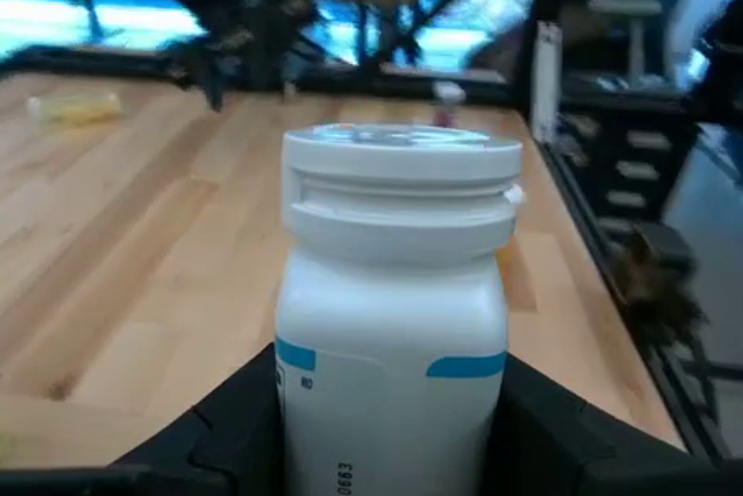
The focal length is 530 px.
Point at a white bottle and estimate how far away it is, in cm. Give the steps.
Position in the image: (394, 327)
Endpoints: (276, 340), (506, 350)
Size in pixels = √((506 − 276)² + (350 − 340)²) = 230 px
True size ≈ 3.3 cm
Distance from the camera = focal length × true size ÷ size in pixels = 530 × 3.3 ÷ 230 = 7.6 cm
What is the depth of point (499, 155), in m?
0.071
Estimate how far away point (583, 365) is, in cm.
31.6
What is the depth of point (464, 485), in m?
0.081
